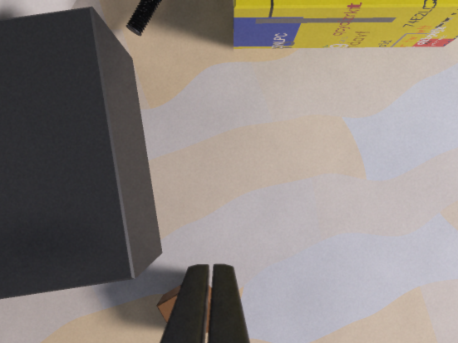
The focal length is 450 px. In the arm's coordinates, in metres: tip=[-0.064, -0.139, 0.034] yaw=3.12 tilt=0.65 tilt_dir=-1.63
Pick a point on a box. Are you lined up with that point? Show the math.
Box: pixel (14, 162)
Where the gripper would land if lowered vertically: (220, 235)
Offset right in the picture ≈ -0.066 m
Offset up in the picture ≈ 0.031 m
Picture right, in the arm's axes = (cos(yaw), sin(yaw)) = (cos(3.12), sin(3.12)) = (-1.000, 0.022)
Picture up, in the arm's axes = (-sin(yaw), cos(yaw)) = (-0.022, -1.000)
Move = offset right * picture right + offset up * picture up = -0.066 * (-1.000, 0.022) + 0.031 * (-0.022, -1.000) = (0.065, -0.032) m
Goal = tip + move = (-0.064, -0.139) + (0.065, -0.032) = (0.001, -0.171) m
Length of the move = sqrt(0.065^2 + (-0.032)^2) = 0.072 m
Lined up (within 0.02 m)? 0.072 >= 0.02, so no
